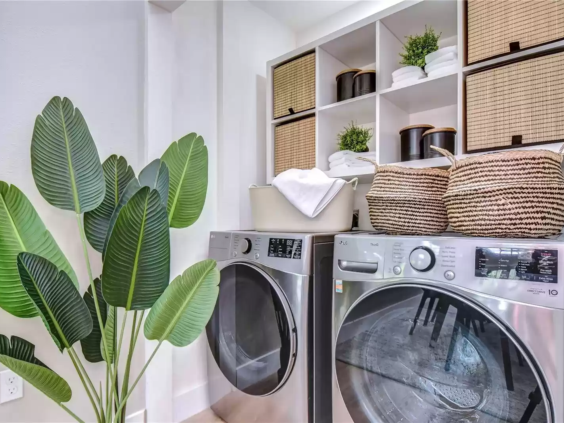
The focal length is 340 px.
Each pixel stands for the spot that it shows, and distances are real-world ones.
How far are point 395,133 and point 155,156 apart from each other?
3.95 feet

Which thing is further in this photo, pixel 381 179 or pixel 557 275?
pixel 381 179

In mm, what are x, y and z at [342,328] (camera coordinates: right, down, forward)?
(219, 425, 1243)

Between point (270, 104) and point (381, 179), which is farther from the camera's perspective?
point (270, 104)

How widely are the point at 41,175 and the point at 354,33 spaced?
1.53 m

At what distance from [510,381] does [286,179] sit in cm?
105

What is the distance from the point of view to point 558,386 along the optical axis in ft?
2.81

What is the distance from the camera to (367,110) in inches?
72.9

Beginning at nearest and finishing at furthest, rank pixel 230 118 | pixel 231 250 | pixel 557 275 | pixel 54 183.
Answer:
pixel 557 275, pixel 54 183, pixel 231 250, pixel 230 118

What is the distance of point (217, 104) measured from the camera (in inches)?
79.0

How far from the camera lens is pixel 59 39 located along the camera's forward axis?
1.39m

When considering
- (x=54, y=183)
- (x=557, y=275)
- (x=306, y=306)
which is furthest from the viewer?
(x=306, y=306)

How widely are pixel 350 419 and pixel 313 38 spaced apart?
2229 millimetres

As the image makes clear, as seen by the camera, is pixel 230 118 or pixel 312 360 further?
pixel 230 118

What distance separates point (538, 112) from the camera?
1.22 m

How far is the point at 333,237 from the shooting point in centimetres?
150

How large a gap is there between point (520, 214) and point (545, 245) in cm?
16

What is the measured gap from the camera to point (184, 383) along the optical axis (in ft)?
5.88

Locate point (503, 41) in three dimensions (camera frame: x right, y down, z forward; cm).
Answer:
(83, -64, 129)

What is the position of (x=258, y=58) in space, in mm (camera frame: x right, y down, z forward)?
(-154, -989, 2210)

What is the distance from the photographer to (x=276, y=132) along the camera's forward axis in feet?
6.89

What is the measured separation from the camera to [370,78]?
1.72 metres

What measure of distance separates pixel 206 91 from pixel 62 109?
94 centimetres
